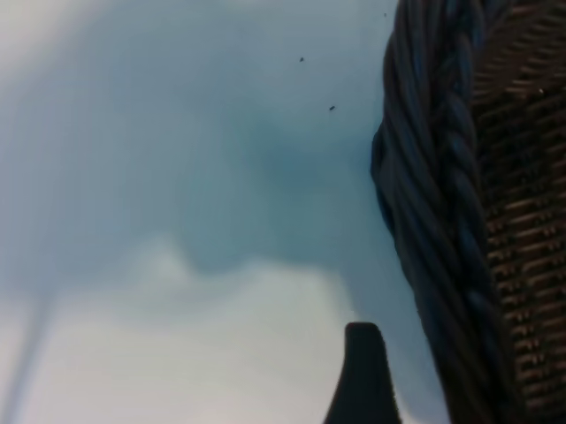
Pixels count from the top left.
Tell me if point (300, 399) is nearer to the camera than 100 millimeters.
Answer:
no
